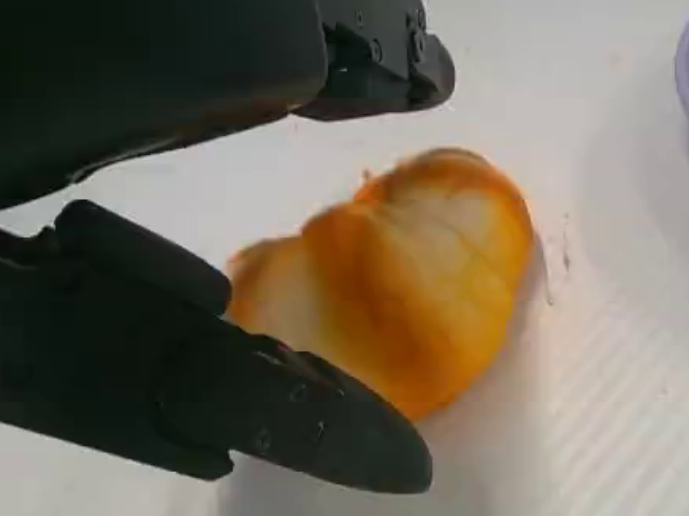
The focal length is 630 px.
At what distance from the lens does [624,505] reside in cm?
14.2

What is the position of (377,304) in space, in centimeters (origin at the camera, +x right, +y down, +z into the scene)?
(0.8, 1.1, 14.3)

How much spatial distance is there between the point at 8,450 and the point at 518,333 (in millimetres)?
214

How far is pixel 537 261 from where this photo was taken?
20.7 centimetres

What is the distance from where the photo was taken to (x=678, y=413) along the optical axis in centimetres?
15.3

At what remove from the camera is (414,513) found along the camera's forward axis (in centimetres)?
16.3

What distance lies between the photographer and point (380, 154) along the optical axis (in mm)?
301

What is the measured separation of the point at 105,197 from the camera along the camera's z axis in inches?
16.55

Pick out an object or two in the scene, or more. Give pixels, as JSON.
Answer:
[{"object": "bread", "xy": [399, 274]}]

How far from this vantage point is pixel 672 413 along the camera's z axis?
153 millimetres

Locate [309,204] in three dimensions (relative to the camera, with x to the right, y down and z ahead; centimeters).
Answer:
(-1.7, -2.5, 29.5)

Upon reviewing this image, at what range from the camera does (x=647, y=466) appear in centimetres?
14.6

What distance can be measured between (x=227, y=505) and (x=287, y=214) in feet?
0.48
